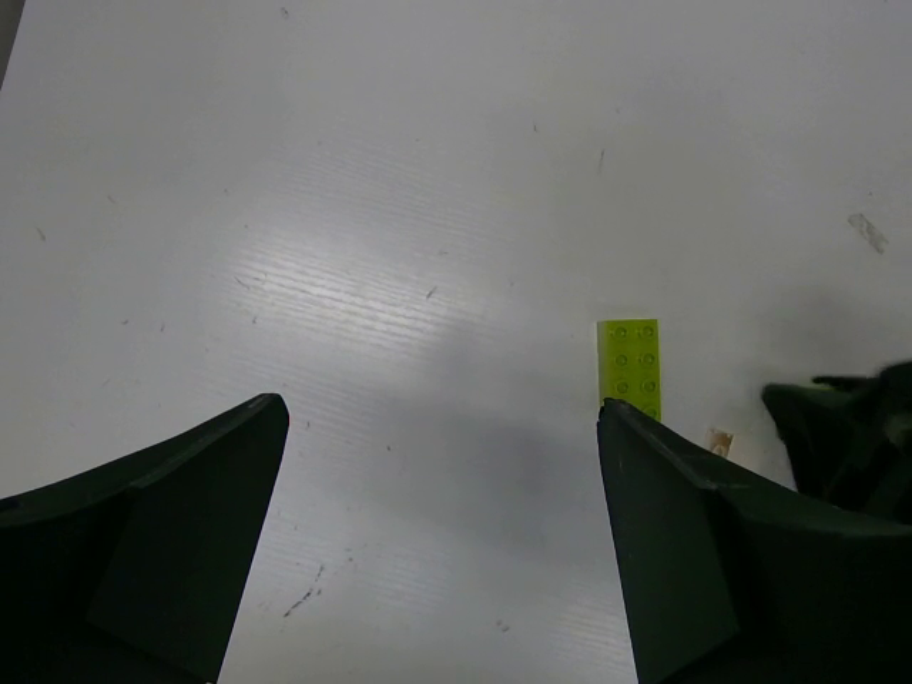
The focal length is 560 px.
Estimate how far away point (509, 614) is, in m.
0.346
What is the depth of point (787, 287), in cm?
34.7
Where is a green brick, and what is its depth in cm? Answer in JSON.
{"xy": [629, 342], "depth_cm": 33.0}
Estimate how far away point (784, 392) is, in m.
0.311
